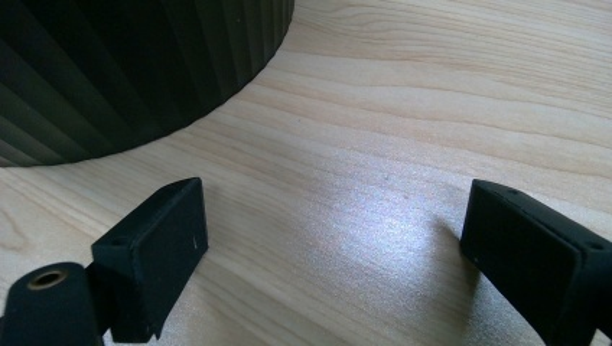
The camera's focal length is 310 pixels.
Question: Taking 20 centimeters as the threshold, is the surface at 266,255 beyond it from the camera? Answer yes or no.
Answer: No

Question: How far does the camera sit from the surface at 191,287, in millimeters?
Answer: 94 millimeters

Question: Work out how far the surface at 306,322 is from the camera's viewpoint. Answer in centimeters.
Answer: 9.0 centimeters

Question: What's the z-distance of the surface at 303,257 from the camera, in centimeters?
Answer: 9.8 centimeters

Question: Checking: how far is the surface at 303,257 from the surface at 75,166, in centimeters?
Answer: 9.1 centimeters

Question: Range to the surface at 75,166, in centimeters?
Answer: 11.5 centimeters

